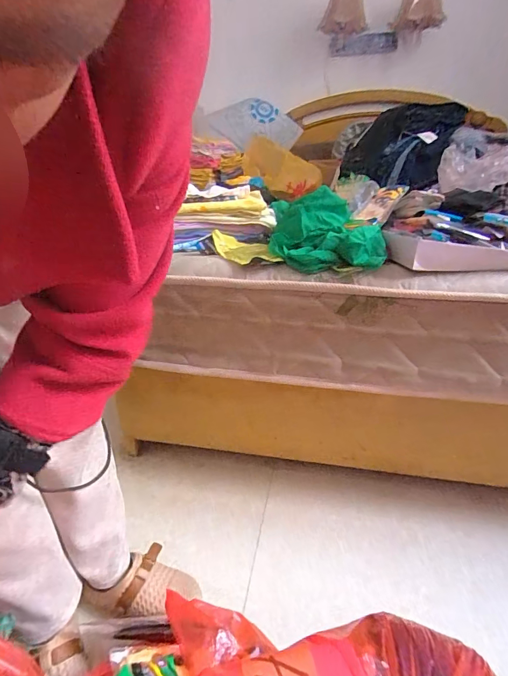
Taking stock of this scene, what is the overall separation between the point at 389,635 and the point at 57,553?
1.651 feet

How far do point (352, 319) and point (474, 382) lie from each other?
24.4 centimetres

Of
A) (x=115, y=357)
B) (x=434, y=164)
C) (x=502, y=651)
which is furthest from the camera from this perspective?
(x=434, y=164)

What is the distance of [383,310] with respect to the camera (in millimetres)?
667

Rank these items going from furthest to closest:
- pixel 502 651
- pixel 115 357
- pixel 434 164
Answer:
1. pixel 434 164
2. pixel 502 651
3. pixel 115 357

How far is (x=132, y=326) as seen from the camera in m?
0.34

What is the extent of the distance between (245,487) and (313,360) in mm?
430

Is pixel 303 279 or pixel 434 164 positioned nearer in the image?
pixel 303 279

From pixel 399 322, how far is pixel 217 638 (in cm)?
55.3

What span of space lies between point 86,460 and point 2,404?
1.028ft

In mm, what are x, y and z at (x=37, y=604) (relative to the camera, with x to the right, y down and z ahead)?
(-327, 404, 573)

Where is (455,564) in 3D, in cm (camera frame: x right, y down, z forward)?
(41.1, 46.3, 77.3)

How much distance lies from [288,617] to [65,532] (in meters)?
0.42

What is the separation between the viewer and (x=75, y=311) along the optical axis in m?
0.31

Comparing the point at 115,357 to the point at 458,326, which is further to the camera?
the point at 458,326

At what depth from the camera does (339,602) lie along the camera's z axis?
2.338 ft

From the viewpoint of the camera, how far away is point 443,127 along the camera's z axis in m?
1.43

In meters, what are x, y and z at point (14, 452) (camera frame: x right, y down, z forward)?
(-0.205, 0.098, 0.323)

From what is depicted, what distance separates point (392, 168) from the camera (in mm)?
1448

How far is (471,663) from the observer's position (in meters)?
0.41

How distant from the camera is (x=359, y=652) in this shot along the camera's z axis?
15.33 inches

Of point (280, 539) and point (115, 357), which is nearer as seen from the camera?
point (115, 357)

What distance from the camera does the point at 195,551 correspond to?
31.87 inches
